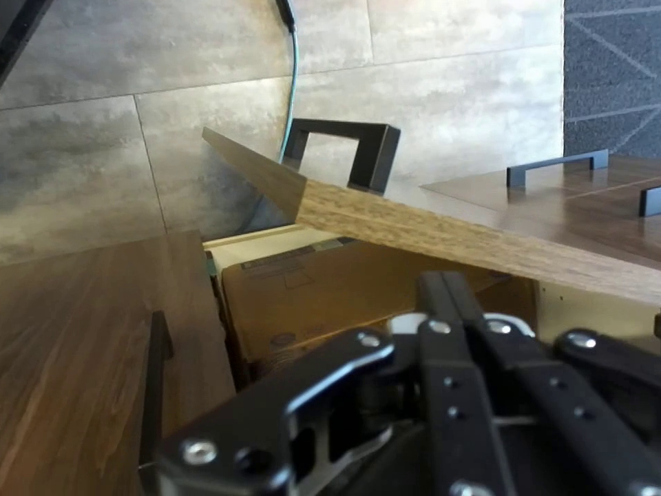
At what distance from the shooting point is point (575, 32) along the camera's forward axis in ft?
3.732

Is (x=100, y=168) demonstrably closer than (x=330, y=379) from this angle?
No

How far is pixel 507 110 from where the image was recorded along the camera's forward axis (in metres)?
1.135

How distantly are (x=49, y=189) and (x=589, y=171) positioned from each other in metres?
0.987

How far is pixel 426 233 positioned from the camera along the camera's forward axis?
8.46 inches

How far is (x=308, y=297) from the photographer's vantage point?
683mm

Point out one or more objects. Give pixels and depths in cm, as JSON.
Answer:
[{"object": "cardboard box", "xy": [330, 282], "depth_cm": 72.5}]

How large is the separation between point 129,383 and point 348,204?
0.981ft

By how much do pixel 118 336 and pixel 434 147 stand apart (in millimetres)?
803

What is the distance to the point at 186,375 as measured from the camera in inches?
16.19

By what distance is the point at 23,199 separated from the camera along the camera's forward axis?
2.959ft

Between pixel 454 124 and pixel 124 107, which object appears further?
pixel 454 124

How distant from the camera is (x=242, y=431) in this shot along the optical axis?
0.090 m

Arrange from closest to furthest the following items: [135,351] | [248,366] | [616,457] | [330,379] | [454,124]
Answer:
[616,457] < [330,379] < [135,351] < [248,366] < [454,124]

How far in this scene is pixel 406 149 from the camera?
42.86 inches

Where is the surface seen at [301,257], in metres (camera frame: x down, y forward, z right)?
(0.016, 0.855, -0.048)

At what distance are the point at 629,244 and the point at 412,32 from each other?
2.181ft

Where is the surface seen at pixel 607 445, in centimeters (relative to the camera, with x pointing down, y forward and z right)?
(3.1, 7.7, 4.3)
